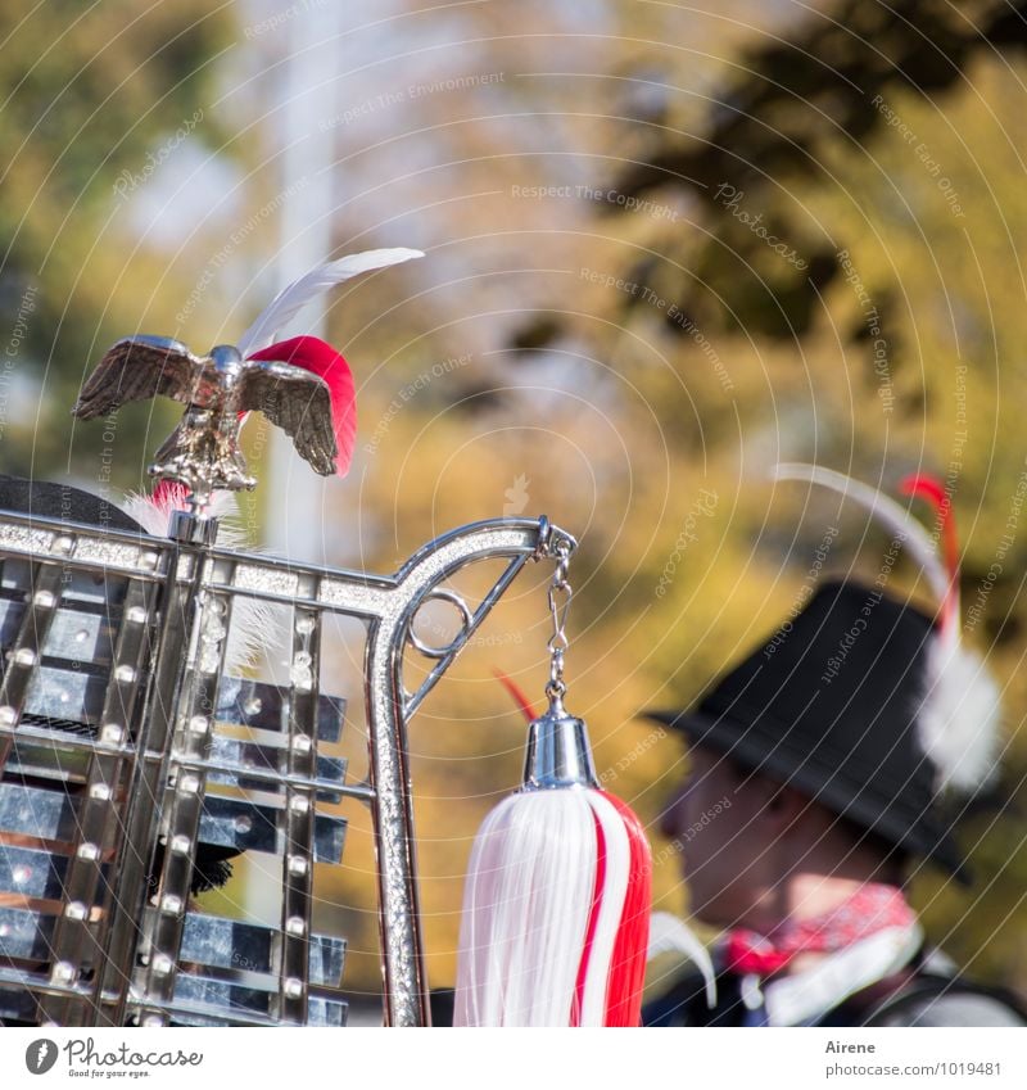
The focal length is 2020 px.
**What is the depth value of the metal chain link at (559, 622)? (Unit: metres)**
1.34

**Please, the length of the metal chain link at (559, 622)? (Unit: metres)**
0.10

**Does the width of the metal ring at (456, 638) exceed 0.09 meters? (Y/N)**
N.

